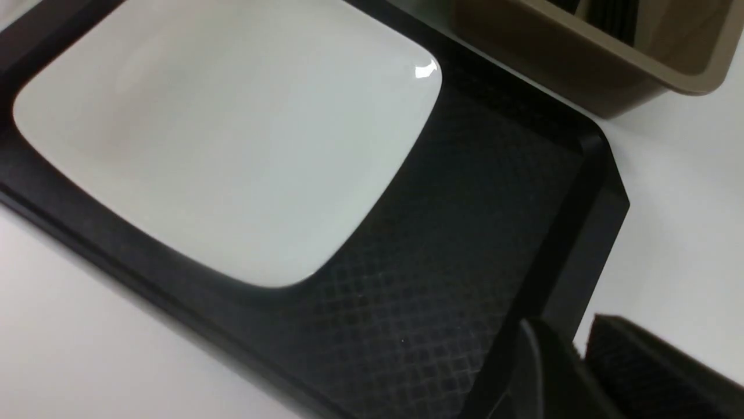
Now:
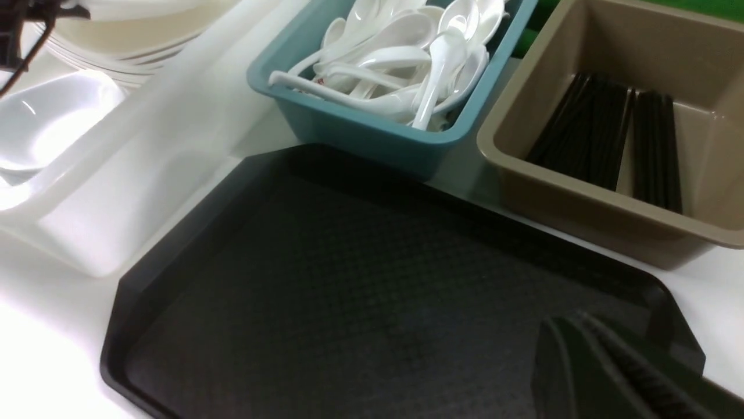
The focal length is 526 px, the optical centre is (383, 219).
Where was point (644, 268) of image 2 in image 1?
[585, 115]
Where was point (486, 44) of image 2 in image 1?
out of view
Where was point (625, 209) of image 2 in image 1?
[585, 39]
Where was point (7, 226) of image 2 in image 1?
out of view
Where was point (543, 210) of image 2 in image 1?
[494, 38]
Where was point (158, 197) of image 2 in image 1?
out of view
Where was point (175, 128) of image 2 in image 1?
out of view
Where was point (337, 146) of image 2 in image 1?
out of view
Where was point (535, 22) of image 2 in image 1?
out of view
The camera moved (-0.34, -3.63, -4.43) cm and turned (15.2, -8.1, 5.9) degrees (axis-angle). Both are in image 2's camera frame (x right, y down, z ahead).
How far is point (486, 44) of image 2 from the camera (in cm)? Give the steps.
Match in image 1: out of view, so can't triangulate
Depth ≈ 60.1 cm
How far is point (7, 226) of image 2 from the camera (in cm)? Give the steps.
Match in image 1: out of view, so can't triangulate
Depth ≈ 37.1 cm
